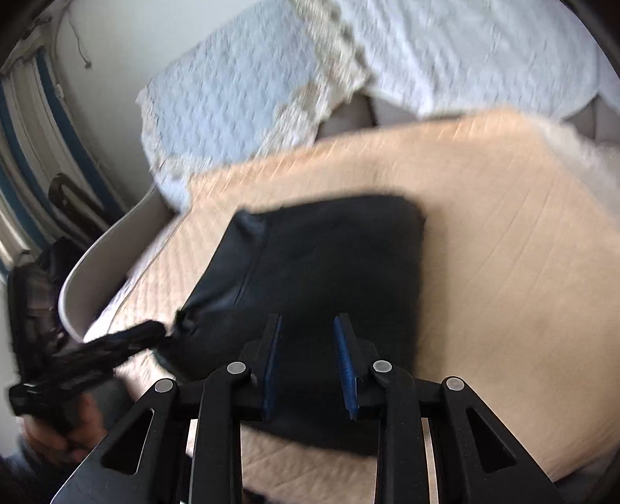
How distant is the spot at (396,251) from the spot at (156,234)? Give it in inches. 31.2 inches
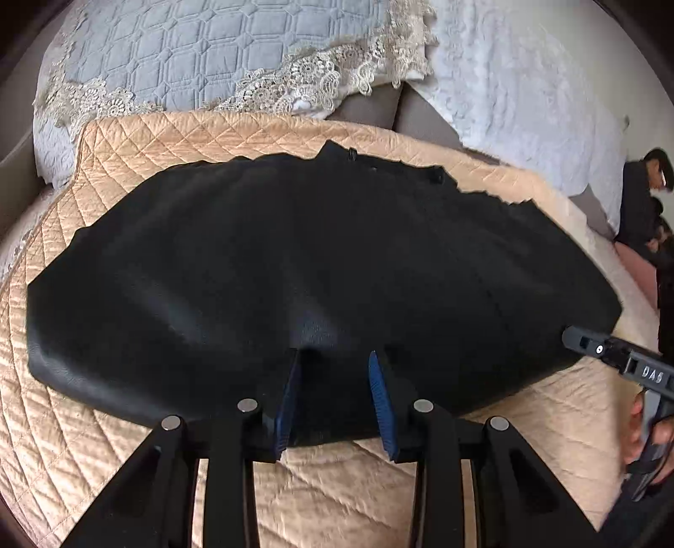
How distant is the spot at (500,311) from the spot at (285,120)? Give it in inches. 13.2 inches
